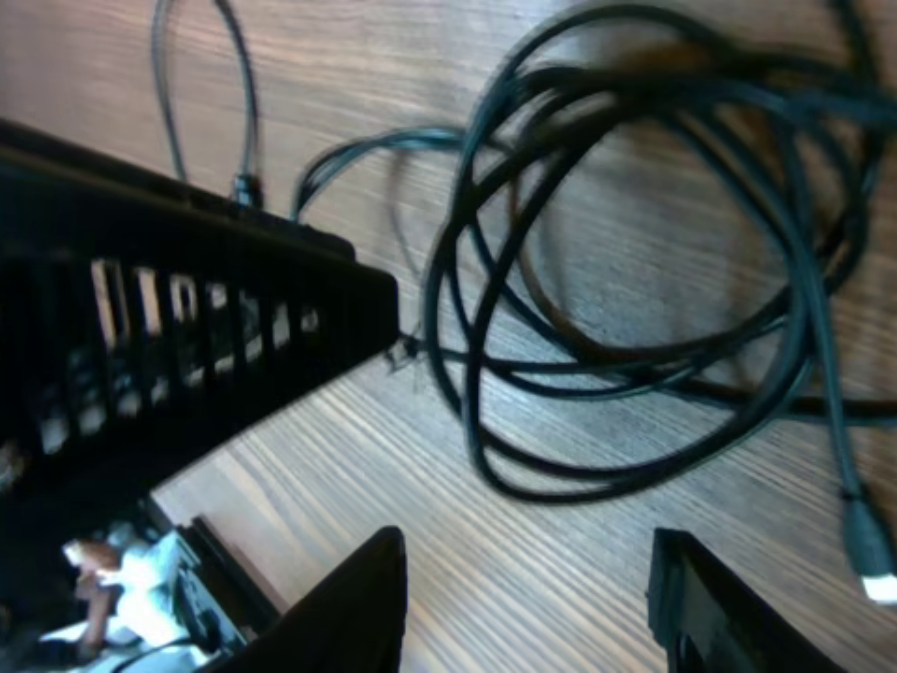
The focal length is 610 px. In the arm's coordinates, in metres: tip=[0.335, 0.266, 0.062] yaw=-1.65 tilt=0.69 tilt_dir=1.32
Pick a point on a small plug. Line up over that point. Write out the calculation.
Small plug: at (869, 544)
Going straight down, the gripper lands at: (726, 405)
Offset right in the picture ≈ 0.036 m
Offset up in the picture ≈ -0.022 m
Picture right, in the arm's axes = (cos(yaw), sin(yaw)) = (cos(-1.65), sin(-1.65)) = (-0.079, -0.997)
Picture up, in the arm's axes = (-sin(yaw), cos(yaw)) = (0.997, -0.079)
Move = offset right × picture right + offset up × picture up = 0.036 × (-0.079, -0.997) + (-0.022) × (0.997, -0.079) = (-0.025, -0.034) m
Goal = tip + move = (0.335, 0.266) + (-0.025, -0.034) = (0.310, 0.232) m
Distance to move = √((-0.025)² + (-0.034)²) = 0.042 m
Already lined up (within 0.02 m)? 0.042 ≥ 0.02, so no
